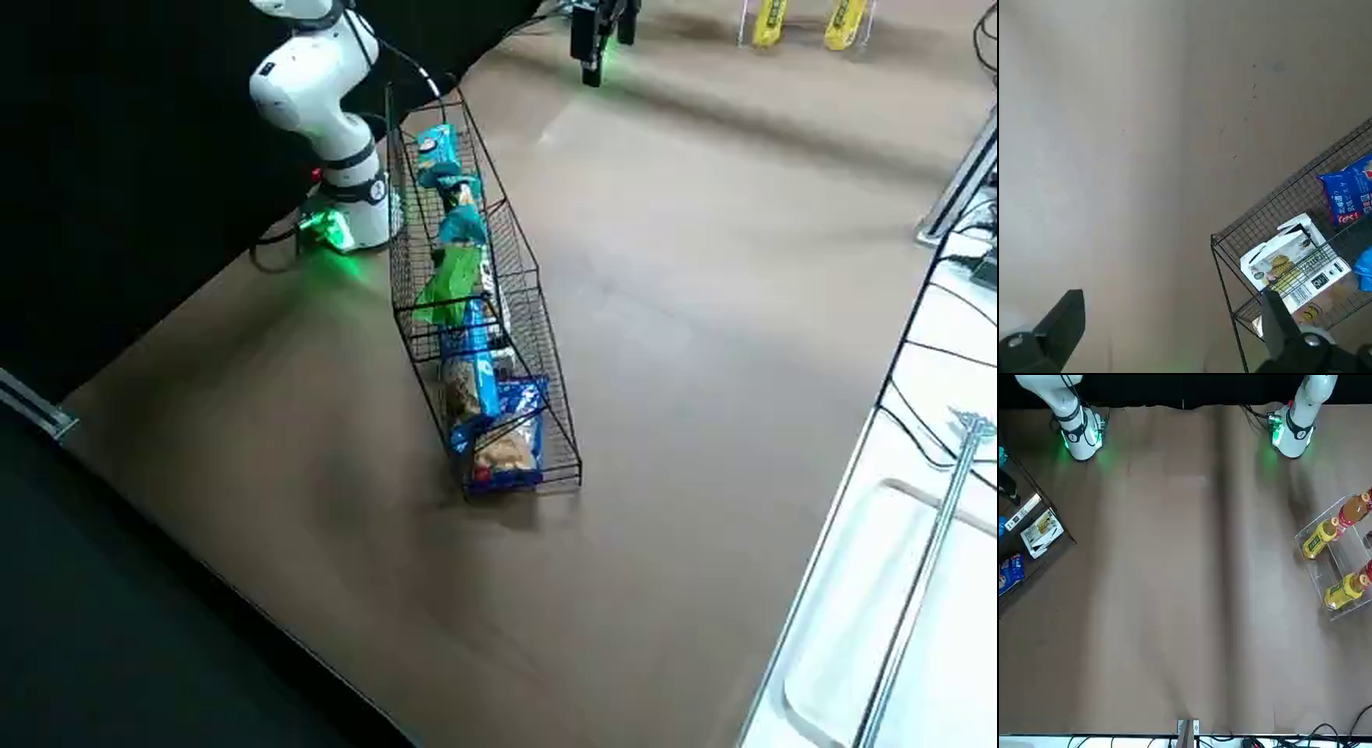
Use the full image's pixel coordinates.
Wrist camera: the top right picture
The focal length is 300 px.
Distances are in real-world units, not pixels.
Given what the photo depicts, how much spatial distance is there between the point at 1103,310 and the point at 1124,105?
43.7 centimetres

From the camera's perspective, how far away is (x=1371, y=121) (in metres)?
0.542

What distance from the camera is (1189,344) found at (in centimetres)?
64.6

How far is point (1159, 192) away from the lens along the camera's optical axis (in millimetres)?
603

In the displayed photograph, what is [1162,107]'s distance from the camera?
57.9 cm

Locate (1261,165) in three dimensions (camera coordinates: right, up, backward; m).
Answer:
(0.145, 0.041, -0.575)

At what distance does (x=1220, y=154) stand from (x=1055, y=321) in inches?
19.53

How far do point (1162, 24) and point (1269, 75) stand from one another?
22.0cm

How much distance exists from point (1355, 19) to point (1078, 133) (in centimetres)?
55.2

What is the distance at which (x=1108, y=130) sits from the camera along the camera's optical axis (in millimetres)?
596

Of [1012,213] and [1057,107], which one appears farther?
[1012,213]

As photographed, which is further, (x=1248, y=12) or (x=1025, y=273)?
(x=1025, y=273)

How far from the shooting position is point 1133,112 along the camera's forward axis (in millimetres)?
585

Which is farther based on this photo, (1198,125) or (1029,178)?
(1029,178)

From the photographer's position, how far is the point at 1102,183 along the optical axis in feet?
2.010

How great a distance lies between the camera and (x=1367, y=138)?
546 mm

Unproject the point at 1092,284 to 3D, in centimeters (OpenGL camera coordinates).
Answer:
(-19.9, -21.1, -64.8)
